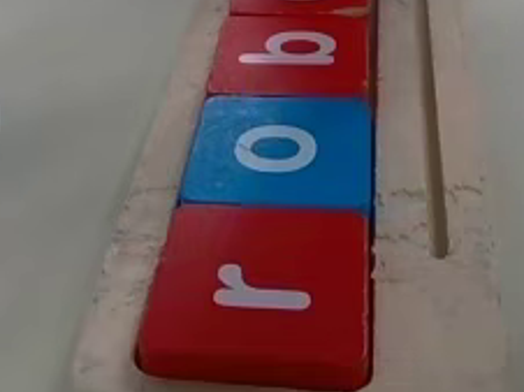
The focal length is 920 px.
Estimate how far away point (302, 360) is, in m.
0.117
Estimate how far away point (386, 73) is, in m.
0.183
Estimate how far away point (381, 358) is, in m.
0.123
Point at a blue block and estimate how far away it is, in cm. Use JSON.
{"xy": [295, 151], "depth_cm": 15.4}
